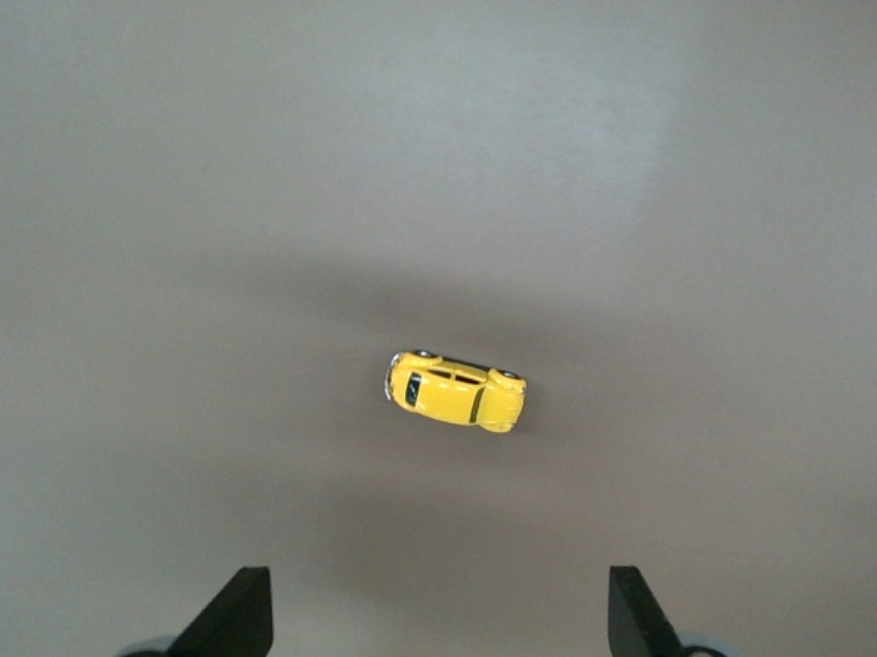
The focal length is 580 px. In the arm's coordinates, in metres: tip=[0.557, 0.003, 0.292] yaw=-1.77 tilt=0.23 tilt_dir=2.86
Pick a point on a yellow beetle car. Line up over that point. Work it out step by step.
Yellow beetle car: pixel (441, 388)
Going straight down, the gripper lands at: (471, 321)
Gap right in the image ~ -0.022 m
Gap up in the image ~ -0.041 m
Image right, in the arm's axes = (cos(yaw), sin(yaw)) = (cos(-1.77), sin(-1.77)) = (-0.198, -0.980)
Image up, in the arm's axes = (-sin(yaw), cos(yaw)) = (0.980, -0.198)
Move = gap right * image right + gap up * image up = -0.022 * (-0.198, -0.980) + (-0.041) * (0.980, -0.198) = (-0.036, 0.030) m
Target = tip + move = (0.557, 0.003) + (-0.036, 0.030) = (0.521, 0.033) m
Length of the move = sqrt((-0.036)**2 + 0.030**2) = 0.047 m
Lined up before moving (within 0.02 m)? 0.047 >= 0.02, so no
